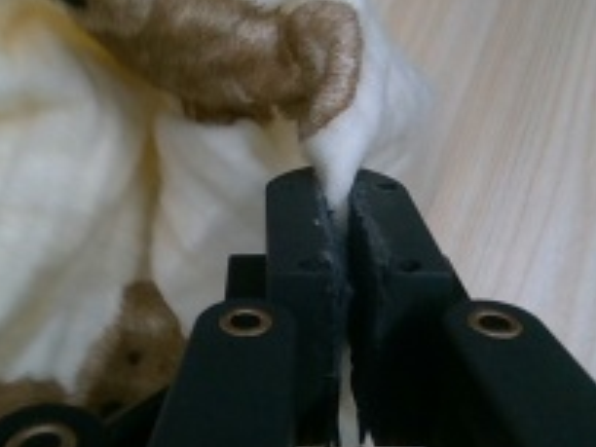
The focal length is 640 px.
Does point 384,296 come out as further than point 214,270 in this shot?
No

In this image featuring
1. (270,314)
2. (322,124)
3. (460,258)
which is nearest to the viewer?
(270,314)

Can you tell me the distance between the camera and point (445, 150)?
0.159 metres

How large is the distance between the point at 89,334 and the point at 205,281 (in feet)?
0.065

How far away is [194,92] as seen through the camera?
3.77 inches

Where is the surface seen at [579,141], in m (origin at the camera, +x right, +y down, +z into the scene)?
(0.073, -0.021, 0.167)

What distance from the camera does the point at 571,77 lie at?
0.572 ft

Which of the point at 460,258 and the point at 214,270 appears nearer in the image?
the point at 214,270

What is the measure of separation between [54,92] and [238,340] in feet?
0.173

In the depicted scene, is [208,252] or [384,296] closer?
[384,296]

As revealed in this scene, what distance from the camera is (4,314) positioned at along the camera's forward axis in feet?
0.306

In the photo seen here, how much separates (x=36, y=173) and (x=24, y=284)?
0.055ft

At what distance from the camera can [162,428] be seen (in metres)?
0.057

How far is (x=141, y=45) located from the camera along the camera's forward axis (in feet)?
0.303

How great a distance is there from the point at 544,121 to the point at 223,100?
104 millimetres

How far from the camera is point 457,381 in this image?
7.0cm

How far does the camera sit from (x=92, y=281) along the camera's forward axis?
0.334ft

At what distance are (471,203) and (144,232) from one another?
0.082 meters

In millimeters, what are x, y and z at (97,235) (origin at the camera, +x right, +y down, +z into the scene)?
(-32, 2, 100)

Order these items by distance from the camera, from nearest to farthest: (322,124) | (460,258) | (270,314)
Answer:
(270,314) → (322,124) → (460,258)

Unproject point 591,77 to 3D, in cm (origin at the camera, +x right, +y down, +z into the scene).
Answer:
(8.1, -4.1, 17.6)

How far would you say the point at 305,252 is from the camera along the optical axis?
81 mm
